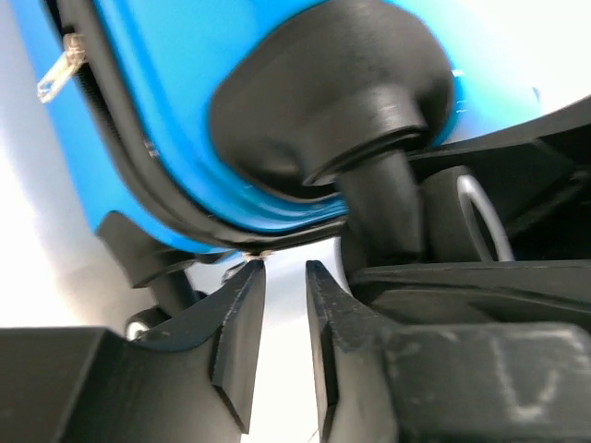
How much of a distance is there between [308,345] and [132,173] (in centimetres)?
25.4

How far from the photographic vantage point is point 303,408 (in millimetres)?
321

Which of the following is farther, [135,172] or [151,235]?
[151,235]

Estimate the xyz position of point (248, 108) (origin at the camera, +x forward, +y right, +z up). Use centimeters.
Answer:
(11.7, -1.6, 3.8)

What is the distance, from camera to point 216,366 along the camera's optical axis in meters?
0.062

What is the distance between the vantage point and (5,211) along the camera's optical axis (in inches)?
8.79

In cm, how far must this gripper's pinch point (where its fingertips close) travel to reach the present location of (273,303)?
19.8

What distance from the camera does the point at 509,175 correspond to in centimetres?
14.3

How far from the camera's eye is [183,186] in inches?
5.57

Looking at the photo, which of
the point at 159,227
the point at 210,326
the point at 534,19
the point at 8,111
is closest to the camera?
the point at 210,326

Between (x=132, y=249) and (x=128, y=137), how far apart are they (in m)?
0.084

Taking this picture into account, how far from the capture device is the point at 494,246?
0.406ft

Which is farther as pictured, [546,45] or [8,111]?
[546,45]

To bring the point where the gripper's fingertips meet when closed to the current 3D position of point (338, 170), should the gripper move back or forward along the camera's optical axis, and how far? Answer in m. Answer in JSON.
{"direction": "back", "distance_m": 0.033}

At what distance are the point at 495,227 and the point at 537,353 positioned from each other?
0.112 metres

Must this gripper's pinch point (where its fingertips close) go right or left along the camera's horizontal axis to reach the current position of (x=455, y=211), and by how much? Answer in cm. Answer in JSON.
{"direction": "right", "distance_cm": 5.6}

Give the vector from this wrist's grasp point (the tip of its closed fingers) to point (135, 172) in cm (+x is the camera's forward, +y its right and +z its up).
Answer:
(0.1, -6.2, 3.9)

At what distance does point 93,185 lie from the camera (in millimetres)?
207

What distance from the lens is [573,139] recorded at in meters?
0.129

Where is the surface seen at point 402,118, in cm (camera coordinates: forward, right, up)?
(11.0, 3.2, 3.3)

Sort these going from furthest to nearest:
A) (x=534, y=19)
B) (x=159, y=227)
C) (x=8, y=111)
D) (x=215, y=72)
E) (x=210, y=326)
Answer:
(x=534, y=19)
(x=8, y=111)
(x=159, y=227)
(x=215, y=72)
(x=210, y=326)

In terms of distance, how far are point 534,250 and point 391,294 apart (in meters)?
0.086

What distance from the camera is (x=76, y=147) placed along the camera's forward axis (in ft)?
0.708

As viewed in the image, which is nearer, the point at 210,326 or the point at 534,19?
the point at 210,326

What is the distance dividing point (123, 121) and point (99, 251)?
0.465 ft

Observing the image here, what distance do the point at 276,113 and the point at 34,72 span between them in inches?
9.39

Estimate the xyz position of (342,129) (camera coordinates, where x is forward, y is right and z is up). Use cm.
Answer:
(10.8, 1.3, 2.9)
